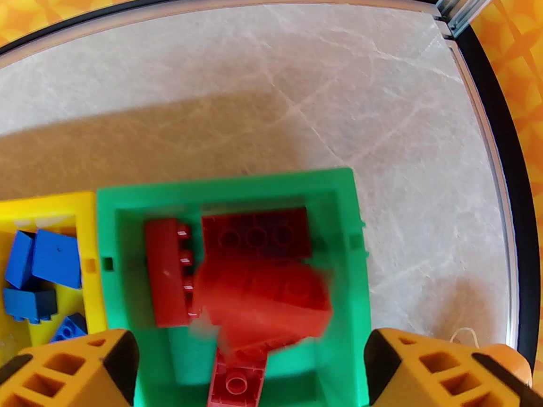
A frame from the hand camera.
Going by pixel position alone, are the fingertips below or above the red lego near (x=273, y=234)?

In the picture, the fingertips are below the red lego near (x=273, y=234).

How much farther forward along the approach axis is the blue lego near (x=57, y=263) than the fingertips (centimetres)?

Only counting the approach direction, the blue lego near (x=57, y=263) is forward of the fingertip plane by 6.9 centimetres.

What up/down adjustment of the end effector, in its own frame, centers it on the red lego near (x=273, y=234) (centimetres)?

For the arm to point straight at the red lego near (x=273, y=234), its up/down shift in the gripper's frame is 2.8 centimetres down.

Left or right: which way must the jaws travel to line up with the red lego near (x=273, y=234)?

The lateral correction needed for the red lego near (x=273, y=234) is to the right.

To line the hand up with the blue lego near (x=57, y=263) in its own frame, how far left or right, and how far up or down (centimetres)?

In gripper coordinates, pointing the fingers straight at the blue lego near (x=57, y=263) calls for a shift of 11.9 centimetres left and 3.7 centimetres down.

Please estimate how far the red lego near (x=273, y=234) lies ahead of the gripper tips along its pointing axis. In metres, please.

In the gripper's forward direction, the gap from the tips to the red lego near (x=273, y=234) measures 0.095 metres.

